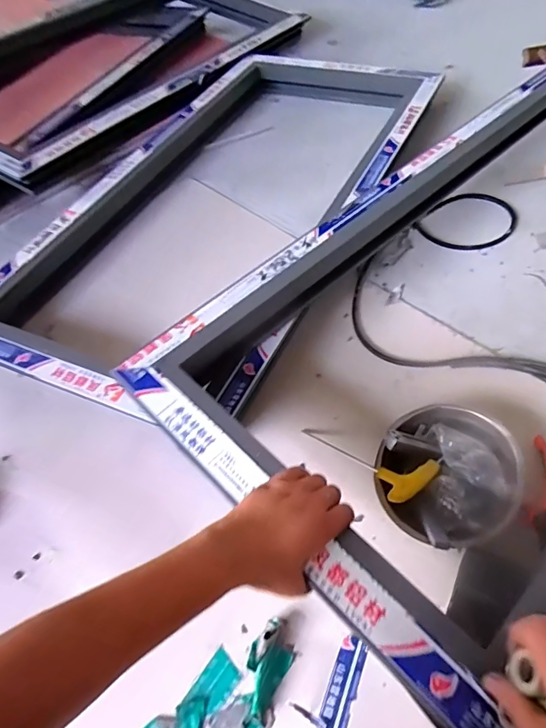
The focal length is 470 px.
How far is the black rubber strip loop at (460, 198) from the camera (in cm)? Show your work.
Opposite edges: (413, 223), (518, 223)
Real size ≈ 21.2 cm
Size in pixels = 518 − 413 = 105 px
Distance = focal length × real size ÷ size in pixels = 470 × 21.2 ÷ 105 = 94.9 cm
